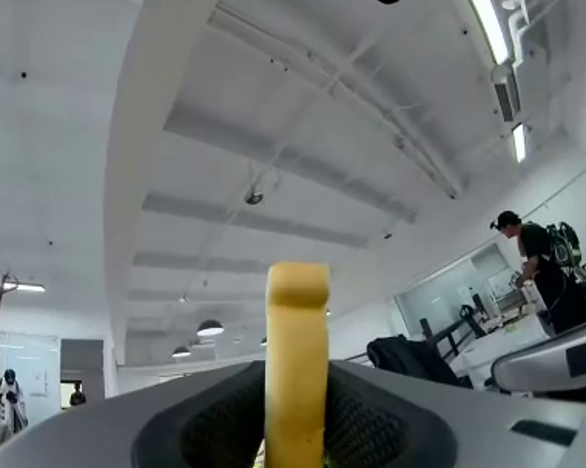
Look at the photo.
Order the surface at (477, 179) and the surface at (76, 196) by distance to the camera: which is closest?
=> surface at (76, 196)
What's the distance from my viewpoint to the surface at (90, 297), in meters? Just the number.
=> 4.11
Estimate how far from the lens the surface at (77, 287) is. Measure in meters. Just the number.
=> 3.97
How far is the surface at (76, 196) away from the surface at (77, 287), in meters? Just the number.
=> 2.85
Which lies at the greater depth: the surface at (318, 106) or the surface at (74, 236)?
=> surface at (74, 236)
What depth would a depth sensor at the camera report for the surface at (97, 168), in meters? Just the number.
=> 2.37
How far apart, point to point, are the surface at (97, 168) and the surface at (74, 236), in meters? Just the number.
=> 1.63
